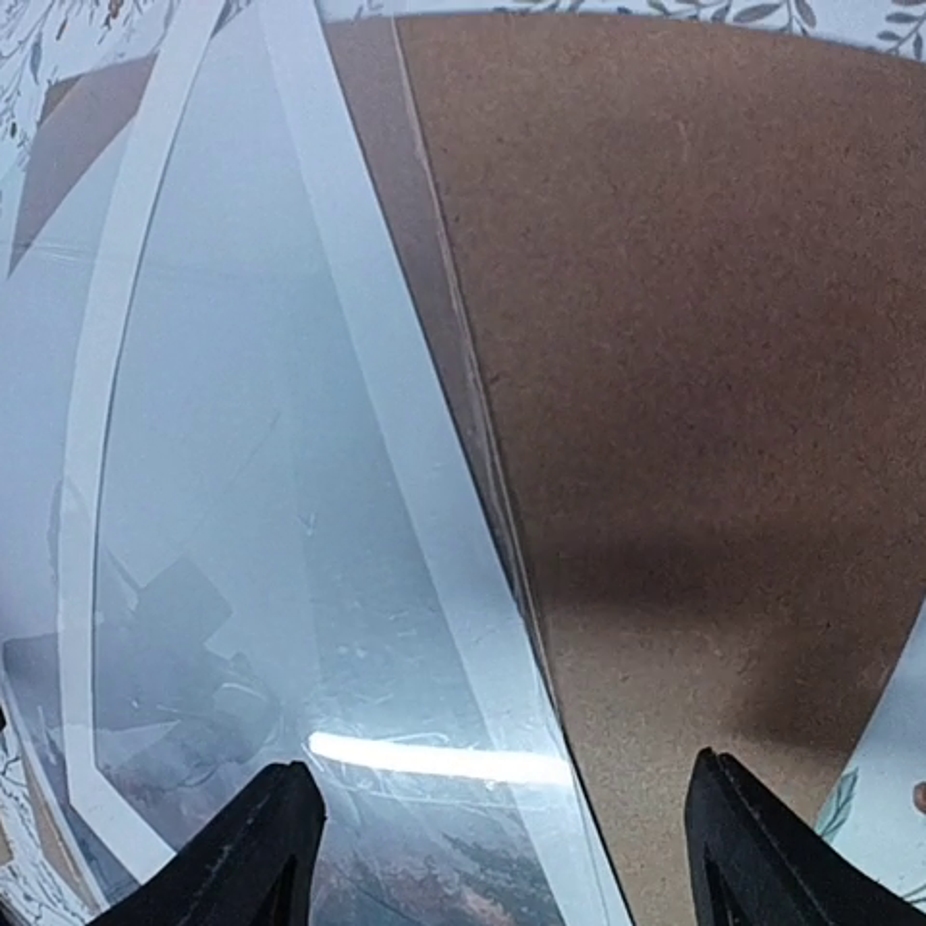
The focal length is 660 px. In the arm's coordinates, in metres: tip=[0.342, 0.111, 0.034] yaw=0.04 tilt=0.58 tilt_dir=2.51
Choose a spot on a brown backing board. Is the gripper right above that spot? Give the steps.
Brown backing board: pixel (732, 242)
Going straight down, the gripper lands at: (566, 719)
Offset right in the picture ≈ 0.029 m
Offset up in the picture ≈ 0.086 m
Picture right, in the arm's axes = (cos(yaw), sin(yaw)) = (cos(0.04), sin(0.04)) = (0.999, 0.040)
Picture up, in the arm's axes = (-sin(yaw), cos(yaw)) = (-0.040, 0.999)
Move = offset right * picture right + offset up * picture up = 0.029 * (0.999, 0.040) + 0.086 * (-0.040, 0.999) = (0.026, 0.087) m
Target = tip + move = (0.342, 0.111) + (0.026, 0.087) = (0.368, 0.198) m
Length of the move = sqrt(0.026^2 + 0.087^2) = 0.091 m
Lined up (within 0.02 m)? 0.091 >= 0.02, so no
